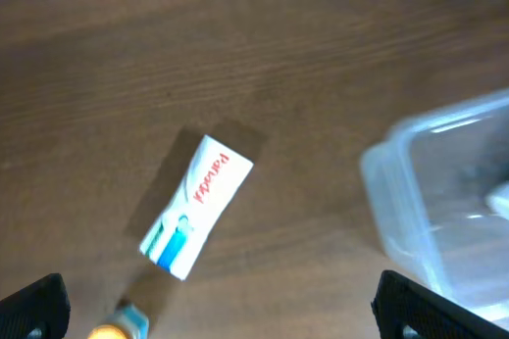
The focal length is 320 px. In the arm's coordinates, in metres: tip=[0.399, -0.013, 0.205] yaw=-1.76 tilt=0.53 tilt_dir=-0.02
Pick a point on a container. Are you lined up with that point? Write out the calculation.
Container: at (457, 150)
Going straight down, the gripper lands at: (244, 226)
Gap right in the image ≈ 0.198 m
Gap up in the image ≈ 0.073 m
Image right, in the arm's axes = (cos(yaw), sin(yaw)) = (cos(-1.76), sin(-1.76)) = (-0.188, -0.982)
Image up, in the arm's axes = (-sin(yaw), cos(yaw)) = (0.982, -0.188)
Move = gap right × image right + gap up × image up = 0.198 × (-0.188, -0.982) + 0.073 × (0.982, -0.188) = (0.034, -0.208) m
New position = tip + move = (0.399, -0.013) + (0.034, -0.208) = (0.433, -0.221) m
Distance to move = √(0.034² + (-0.208)²) = 0.211 m
Lined up (within 0.02 m)? 0.211 ≥ 0.02, so no
